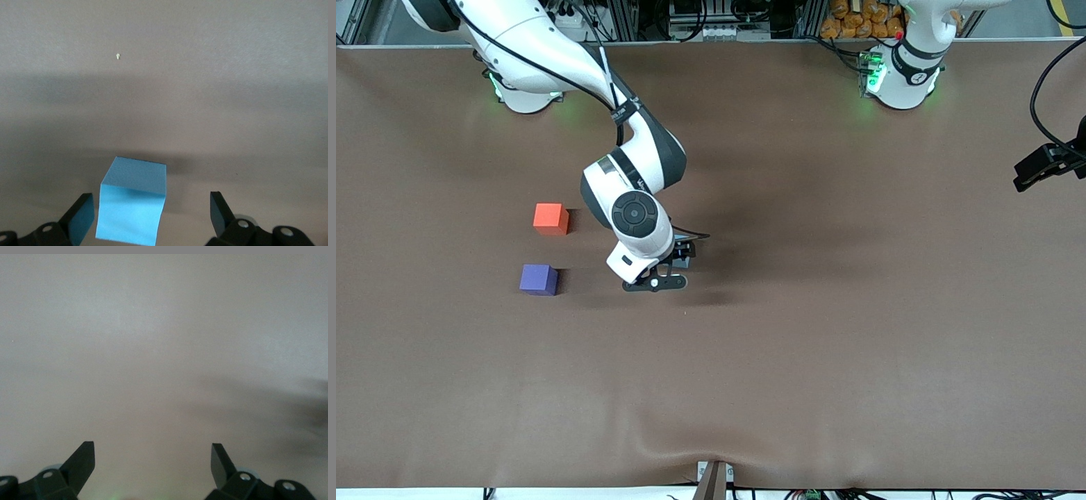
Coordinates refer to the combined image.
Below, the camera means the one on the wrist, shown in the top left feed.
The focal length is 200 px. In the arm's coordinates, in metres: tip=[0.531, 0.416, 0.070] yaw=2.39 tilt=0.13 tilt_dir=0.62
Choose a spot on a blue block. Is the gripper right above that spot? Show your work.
Blue block: at (132, 204)
Going straight down, the gripper lands at: (153, 186)
Offset right in the image ≈ -0.017 m
Offset up in the image ≈ -0.012 m
Image right, in the arm's axes = (cos(yaw), sin(yaw)) = (cos(2.39), sin(2.39)) = (-0.731, 0.683)
Image up, in the arm's axes = (-sin(yaw), cos(yaw)) = (-0.683, -0.731)
Move = offset right × image right + offset up × image up = -0.017 × (-0.731, 0.683) + (-0.012) × (-0.683, -0.731) = (0.021, -0.003) m
Target = tip + move = (0.531, 0.416) + (0.021, -0.003) = (0.552, 0.413) m
Length of the move = √(0.021² + (-0.003)²) = 0.021 m
Lined up (within 0.02 m)? 0.021 ≥ 0.02, so no
